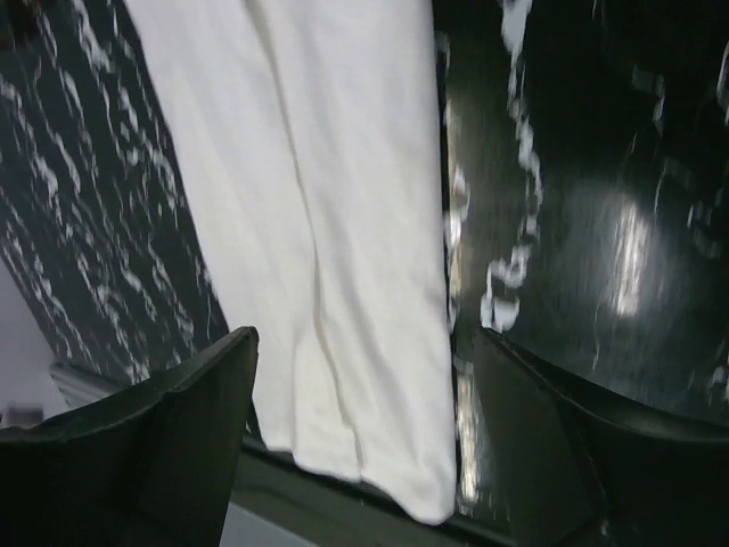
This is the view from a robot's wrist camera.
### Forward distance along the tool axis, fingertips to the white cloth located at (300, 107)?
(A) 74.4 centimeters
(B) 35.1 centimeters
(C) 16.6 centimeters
(C)

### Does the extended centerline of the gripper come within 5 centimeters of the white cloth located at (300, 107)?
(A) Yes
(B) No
(A)

